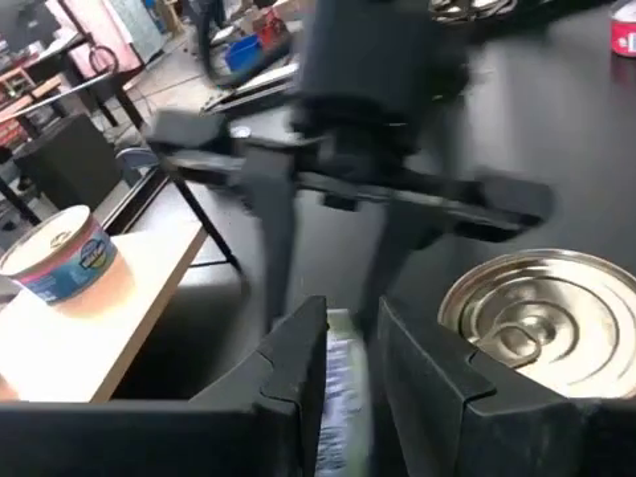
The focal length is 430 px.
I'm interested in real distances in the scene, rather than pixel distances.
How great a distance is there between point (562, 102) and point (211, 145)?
32.7 centimetres

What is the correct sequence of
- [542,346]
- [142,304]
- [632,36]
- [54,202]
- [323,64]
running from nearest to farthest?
[323,64] → [542,346] → [142,304] → [632,36] → [54,202]

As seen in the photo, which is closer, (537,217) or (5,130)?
(537,217)

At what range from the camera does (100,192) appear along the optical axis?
10.598ft

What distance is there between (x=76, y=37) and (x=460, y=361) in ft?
15.346

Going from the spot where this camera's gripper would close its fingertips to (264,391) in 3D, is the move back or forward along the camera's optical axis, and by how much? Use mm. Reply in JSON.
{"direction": "back", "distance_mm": 49}

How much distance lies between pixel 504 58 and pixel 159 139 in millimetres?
431

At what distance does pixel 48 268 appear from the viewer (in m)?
0.343

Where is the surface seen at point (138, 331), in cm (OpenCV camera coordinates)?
(-12.6, 6.6, 29.9)

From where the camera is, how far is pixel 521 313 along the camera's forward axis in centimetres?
18.5

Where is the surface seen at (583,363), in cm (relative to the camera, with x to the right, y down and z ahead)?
(9.9, 4.7, 15.9)

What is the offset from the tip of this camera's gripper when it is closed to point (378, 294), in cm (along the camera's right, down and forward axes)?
(1.6, 0.4, 7.9)

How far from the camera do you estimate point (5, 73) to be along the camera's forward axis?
3.209 m

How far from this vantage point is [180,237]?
14.49 inches

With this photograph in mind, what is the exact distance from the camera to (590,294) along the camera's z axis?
7.03 inches

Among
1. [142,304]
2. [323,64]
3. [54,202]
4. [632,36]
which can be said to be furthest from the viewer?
[54,202]

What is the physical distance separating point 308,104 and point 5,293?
302.1cm

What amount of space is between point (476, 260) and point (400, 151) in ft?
0.394

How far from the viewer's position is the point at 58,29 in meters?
3.746

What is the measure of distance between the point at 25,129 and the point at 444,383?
4.087m

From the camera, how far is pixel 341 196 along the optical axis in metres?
0.207

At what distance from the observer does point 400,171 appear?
0.197 meters

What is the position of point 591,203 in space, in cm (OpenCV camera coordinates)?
(17.7, -2.3, 27.5)

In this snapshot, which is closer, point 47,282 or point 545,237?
point 545,237

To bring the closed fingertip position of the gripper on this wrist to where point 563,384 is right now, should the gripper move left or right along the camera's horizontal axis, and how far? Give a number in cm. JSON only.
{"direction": "right", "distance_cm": 8.0}

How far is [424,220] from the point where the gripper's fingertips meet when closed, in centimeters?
8.3
